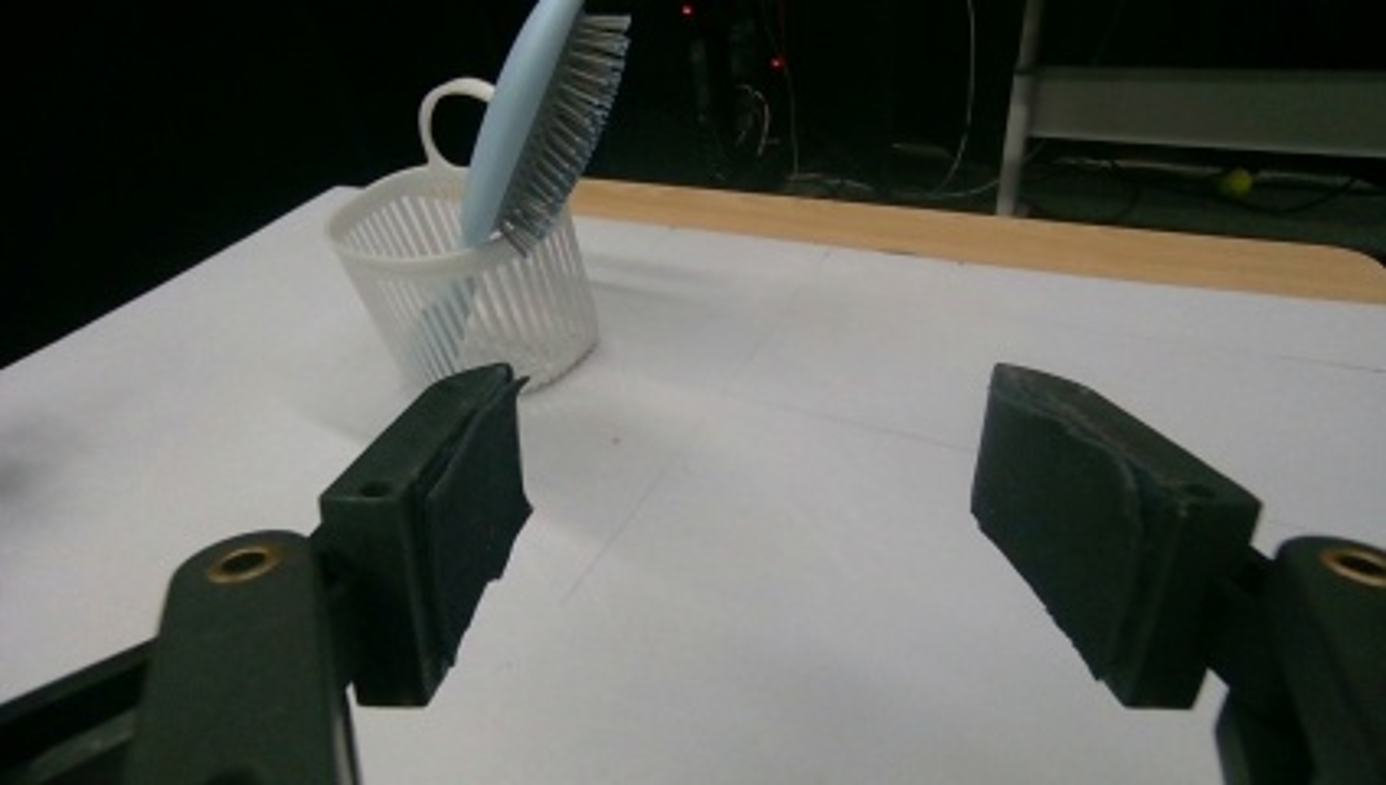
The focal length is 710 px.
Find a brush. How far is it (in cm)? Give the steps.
Location: (563, 60)
Edges: (489, 113), (592, 147)
Size in pixels = √((592 - 489)² + (147 - 113)²) = 108 px
Real size ≈ 4.0 cm
Distance = focal length × real size / size in pixels = 710 × 4.0 / 108 = 26.3 cm
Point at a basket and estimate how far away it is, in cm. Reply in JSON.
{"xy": [478, 305], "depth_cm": 34.1}
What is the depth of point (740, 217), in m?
0.55
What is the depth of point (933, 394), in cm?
33.4
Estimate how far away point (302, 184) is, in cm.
123.2
